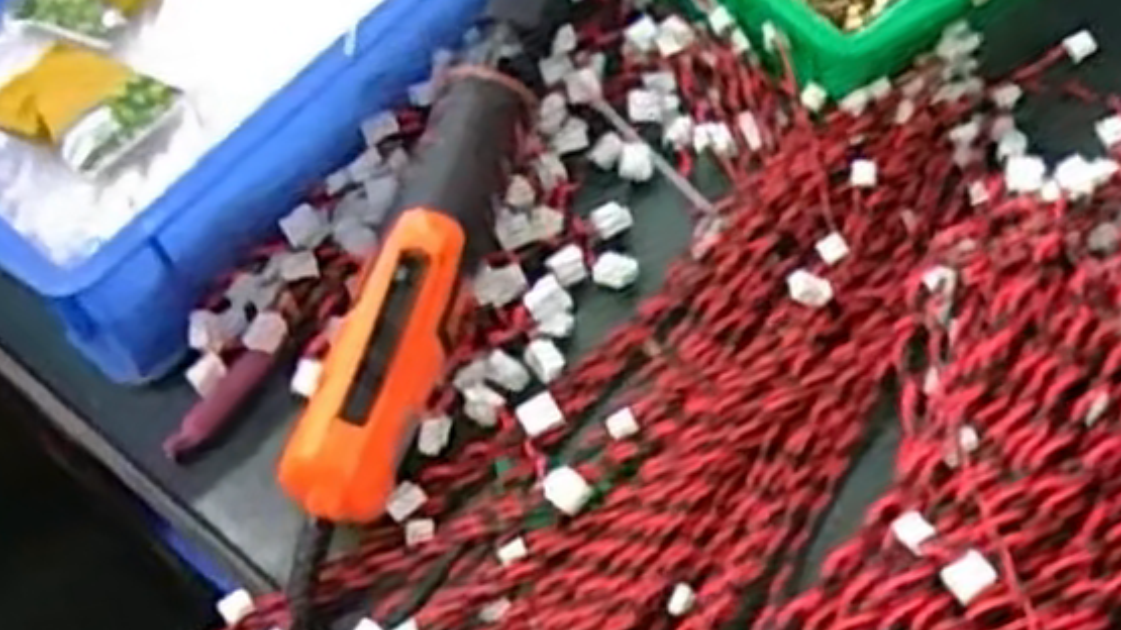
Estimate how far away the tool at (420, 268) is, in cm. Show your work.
Edge pixels: (508, 77), (317, 520)
Physical size across the line of sight ≈ 18.4 cm
Size in pixels = sqrt((508 - 317)^2 + (520 - 77)^2) = 482 px
Focal length ≈ 1510 px
Depth = focal length * physical size / size in pixels = 1510 * 18.4 / 482 = 57.6 cm
